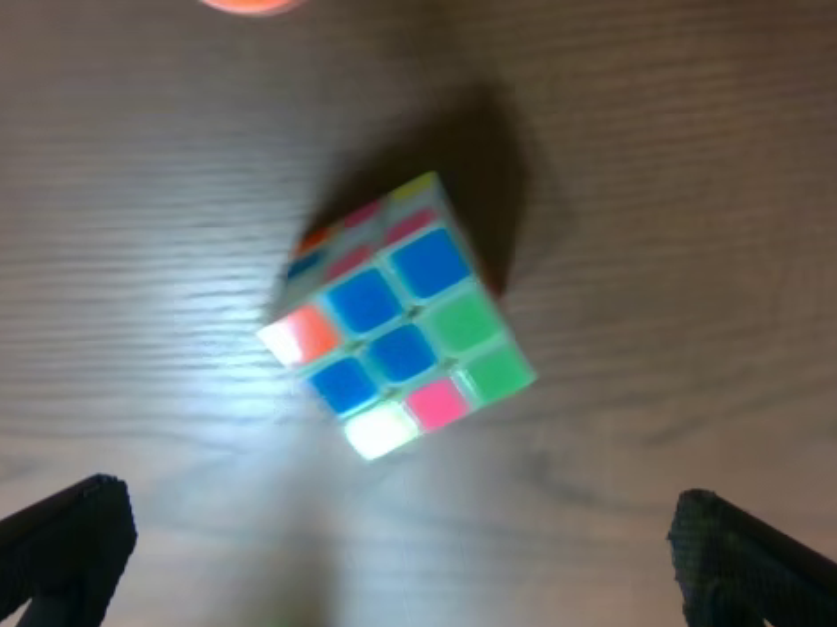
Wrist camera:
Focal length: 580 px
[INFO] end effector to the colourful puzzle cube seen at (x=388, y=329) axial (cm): 7
